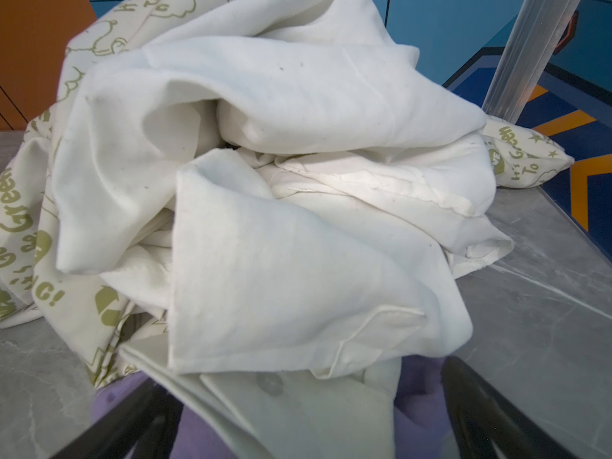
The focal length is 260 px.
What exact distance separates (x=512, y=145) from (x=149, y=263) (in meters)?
0.318

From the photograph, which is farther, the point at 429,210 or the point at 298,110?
the point at 429,210

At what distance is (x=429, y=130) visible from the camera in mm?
138

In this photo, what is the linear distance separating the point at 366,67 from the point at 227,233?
10.5cm

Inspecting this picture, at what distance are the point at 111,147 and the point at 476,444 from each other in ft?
0.513

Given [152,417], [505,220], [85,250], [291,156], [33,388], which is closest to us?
[152,417]

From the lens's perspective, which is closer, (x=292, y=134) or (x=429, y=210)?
(x=292, y=134)

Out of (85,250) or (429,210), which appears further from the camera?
(429,210)

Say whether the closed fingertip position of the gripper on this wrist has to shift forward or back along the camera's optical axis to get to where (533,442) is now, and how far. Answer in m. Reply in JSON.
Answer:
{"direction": "back", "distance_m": 0.037}

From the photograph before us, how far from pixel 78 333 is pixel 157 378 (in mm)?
95

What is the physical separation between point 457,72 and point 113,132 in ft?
1.523

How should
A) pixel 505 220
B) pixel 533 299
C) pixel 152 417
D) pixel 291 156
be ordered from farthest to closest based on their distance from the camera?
pixel 505 220
pixel 533 299
pixel 291 156
pixel 152 417

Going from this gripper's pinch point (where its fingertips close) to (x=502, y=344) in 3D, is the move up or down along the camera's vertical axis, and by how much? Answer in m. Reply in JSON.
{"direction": "down", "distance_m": 0.025}

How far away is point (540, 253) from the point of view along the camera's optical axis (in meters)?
0.219

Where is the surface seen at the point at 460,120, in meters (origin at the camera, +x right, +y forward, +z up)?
(0.090, 0.146, 0.060)

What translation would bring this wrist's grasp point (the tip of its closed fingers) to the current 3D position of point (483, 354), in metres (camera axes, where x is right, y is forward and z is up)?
(0.116, 0.073, -0.029)

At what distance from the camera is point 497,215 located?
250 mm

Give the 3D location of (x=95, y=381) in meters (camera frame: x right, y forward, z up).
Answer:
(-0.114, 0.145, -0.077)

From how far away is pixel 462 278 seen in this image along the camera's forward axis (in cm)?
20.6

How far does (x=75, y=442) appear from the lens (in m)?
0.063

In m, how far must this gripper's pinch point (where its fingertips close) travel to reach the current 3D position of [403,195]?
0.092

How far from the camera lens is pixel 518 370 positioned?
0.531 ft

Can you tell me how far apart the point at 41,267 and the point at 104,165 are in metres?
0.073

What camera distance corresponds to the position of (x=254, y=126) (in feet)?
0.330

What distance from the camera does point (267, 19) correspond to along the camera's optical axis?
0.441 ft

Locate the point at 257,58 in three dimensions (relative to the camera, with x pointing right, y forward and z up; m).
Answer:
(-0.020, 0.106, 0.067)

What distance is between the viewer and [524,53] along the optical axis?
0.342 m
